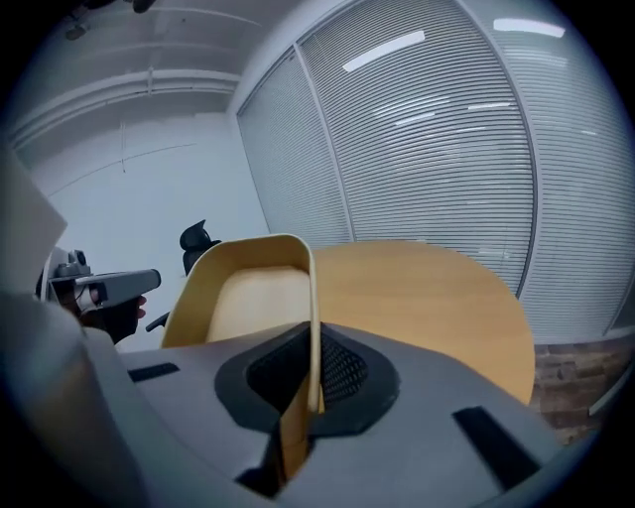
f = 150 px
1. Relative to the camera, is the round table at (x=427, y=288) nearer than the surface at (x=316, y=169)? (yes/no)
yes
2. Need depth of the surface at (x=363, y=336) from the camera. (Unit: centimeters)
The camera is 6.7 centimeters from the surface at (x=363, y=336).
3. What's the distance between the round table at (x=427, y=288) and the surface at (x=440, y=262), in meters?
Close to 0.166 meters.
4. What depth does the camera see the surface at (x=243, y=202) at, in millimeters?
About 1606 millimeters.
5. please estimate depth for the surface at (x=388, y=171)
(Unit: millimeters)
The camera is 732 millimeters from the surface at (x=388, y=171).
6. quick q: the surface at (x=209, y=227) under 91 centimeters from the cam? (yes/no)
no
